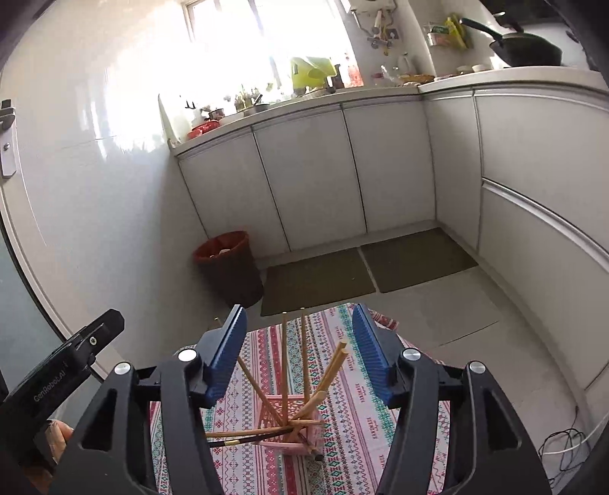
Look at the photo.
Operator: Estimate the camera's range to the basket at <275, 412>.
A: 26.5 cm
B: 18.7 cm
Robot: A
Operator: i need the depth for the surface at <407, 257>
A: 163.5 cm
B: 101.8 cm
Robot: B
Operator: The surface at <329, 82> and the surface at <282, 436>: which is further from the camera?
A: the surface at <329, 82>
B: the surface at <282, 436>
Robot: A
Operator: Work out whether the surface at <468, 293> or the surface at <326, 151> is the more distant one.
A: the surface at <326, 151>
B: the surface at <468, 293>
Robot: A
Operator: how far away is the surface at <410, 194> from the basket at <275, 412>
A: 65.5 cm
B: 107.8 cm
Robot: B
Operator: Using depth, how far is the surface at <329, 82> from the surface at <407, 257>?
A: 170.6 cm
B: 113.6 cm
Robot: B
